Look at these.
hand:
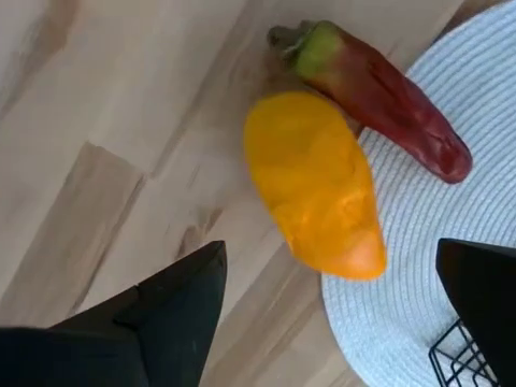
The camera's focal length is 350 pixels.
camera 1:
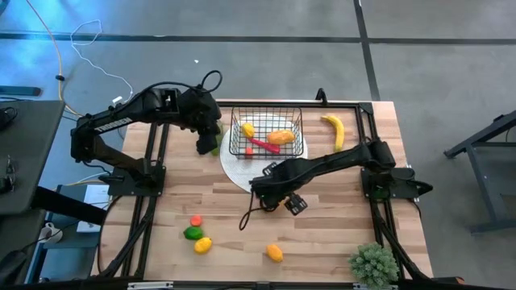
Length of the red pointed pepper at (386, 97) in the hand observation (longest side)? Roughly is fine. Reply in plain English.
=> Estimated 14 centimeters.
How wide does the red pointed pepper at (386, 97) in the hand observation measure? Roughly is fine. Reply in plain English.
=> Best guess: 3 centimeters.
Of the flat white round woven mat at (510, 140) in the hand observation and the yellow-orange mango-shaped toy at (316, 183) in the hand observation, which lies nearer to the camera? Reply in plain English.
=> The yellow-orange mango-shaped toy is nearer the lens.
